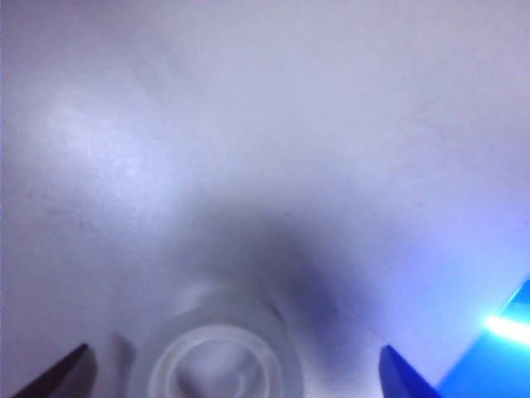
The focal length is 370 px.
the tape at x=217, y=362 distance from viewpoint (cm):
12
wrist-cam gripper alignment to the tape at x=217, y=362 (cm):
1 to the left, 2 down
